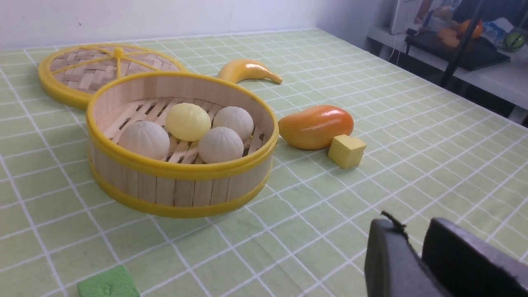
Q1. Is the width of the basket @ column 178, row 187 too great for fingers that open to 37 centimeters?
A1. Nope

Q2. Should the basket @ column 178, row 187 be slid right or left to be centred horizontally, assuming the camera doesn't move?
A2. Right

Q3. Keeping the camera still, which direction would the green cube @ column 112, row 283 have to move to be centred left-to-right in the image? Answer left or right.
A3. Right

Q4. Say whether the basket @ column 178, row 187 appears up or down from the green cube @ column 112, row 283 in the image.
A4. Up

